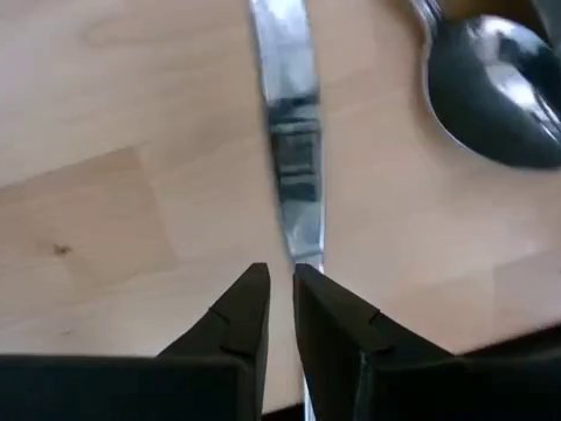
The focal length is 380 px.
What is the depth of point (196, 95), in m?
0.124
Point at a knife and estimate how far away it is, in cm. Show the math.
Pixel: (289, 139)
Opposite edges: (269, 137), (321, 129)
Size in pixels = sqrt((321 - 269)^2 + (137 - 129)^2) = 53 px
Physical size ≈ 1.8 cm
Depth = focal length * physical size / size in pixels = 380 * 1.8 / 53 = 12.9 cm
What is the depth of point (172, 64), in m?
0.120
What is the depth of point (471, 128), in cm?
11.7
